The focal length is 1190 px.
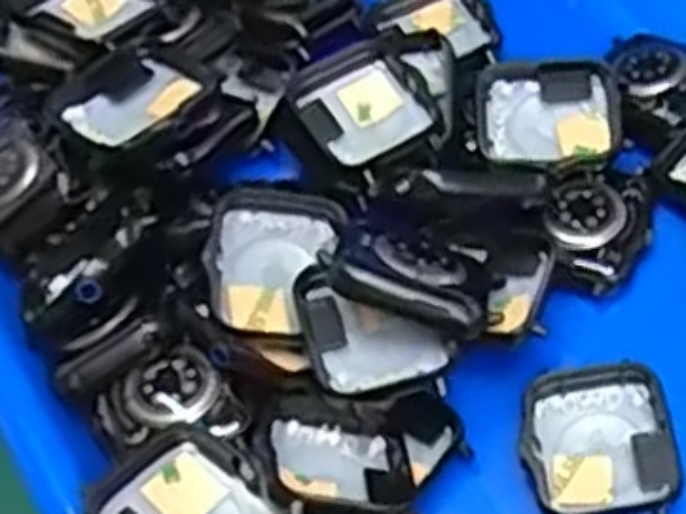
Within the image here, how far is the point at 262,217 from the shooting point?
33.9 cm

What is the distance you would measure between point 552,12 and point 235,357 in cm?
17.0

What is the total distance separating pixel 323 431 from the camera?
0.313 metres

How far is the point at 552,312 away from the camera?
13.38 inches

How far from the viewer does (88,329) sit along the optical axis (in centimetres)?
33.0

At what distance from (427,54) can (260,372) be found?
4.72 inches

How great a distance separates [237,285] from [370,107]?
0.075m

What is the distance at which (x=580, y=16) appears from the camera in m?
0.403

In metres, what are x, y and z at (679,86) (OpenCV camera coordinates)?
(0.102, -0.052, 0.355)

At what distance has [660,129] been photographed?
1.152ft

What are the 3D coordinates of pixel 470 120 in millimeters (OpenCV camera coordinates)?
(39, -41, 364)

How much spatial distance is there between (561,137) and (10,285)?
0.167 meters

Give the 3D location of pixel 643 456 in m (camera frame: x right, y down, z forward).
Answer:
(0.078, 0.052, 0.300)

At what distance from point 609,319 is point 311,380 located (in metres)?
0.088

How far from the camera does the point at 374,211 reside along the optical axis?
35.2 cm

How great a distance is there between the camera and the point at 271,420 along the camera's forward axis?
31.1 cm

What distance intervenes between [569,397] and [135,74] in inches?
6.51

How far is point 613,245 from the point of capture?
0.334 m
